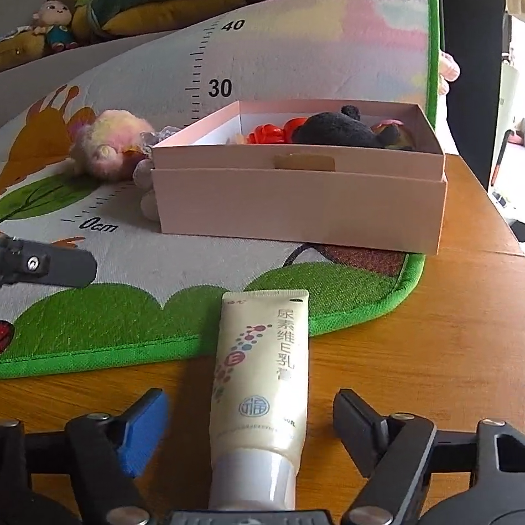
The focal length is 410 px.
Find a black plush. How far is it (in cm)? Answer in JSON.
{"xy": [343, 128], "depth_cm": 29.6}
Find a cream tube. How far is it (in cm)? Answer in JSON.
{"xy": [260, 383], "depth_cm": 13.3}
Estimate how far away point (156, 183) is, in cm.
28.1
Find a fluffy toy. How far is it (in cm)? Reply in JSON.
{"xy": [106, 150], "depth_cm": 37.9}
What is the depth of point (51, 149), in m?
0.582
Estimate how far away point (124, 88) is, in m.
0.511
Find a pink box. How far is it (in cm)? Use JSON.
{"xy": [297, 193], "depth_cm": 25.9}
